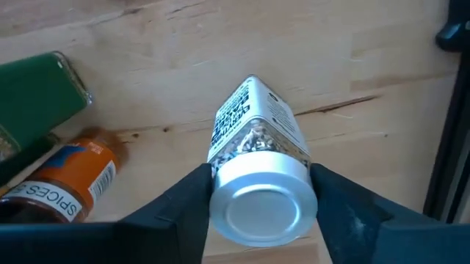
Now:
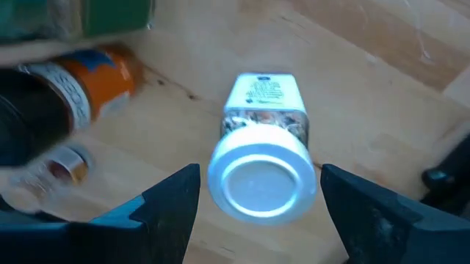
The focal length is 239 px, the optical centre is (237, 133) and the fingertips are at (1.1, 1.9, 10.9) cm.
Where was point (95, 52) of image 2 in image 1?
[61, 150]
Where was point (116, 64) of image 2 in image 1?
[85, 147]
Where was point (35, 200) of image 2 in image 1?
out of view
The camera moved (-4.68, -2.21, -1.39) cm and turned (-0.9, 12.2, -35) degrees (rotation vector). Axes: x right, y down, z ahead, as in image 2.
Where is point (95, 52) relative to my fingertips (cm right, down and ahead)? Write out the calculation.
Same point in image 1: (61, 150)
Lens distortion: small
Corrected for the turn = (61, 150) rotated by (0.9, -12.2, 35) degrees = (-1, 6)
Disparity in x = -1 − 95 = -96 px
Pixels from centre = -1 − 237 = -238 px
Depth = (focal length × move right − pixels from centre × move ahead) / disparity = (239 × (-4.68) − (-238) × (-1.39)) / (-96) = (-1118.52 − 330.82) / (-96) = -1449.34 / (-96) = 15.1 cm
Right of the camera ≈ -9.1 cm
Down from the camera ≈ -5.2 cm
From the fingertips = (right, down, depth) − fingertips = (-9.1, -5.2, 15.1) − (1.1, 1.9, 10.9) = (-10.2, -7.1, 4.2) cm
Between the fingers? no
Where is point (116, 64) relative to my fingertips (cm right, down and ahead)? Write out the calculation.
Same point in image 1: (85, 147)
Lens distortion: small
Corrected for the turn = (85, 147) rotated by (0.9, -12.2, 35) degrees = (29, 23)
Disparity in x = 29 − 116 = -87 px
Pixels from centre = 29 − 237 = -208 px
Depth = (focal length × move right − pixels from centre × move ahead) / disparity = (239 × (-4.68) − (-208) × (-1.39)) / (-87) = (-1118.52 − 289.12) / (-87) = -1407.64 / (-87) = 16.2 cm
Right of the camera ≈ -8.3 cm
Down from the camera ≈ -4.8 cm
From the fingertips = (right, down, depth) − fingertips = (-8.3, -4.8, 16.2) − (1.1, 1.9, 10.9) = (-9.4, -6.7, 5.3) cm
Between the fingers? no
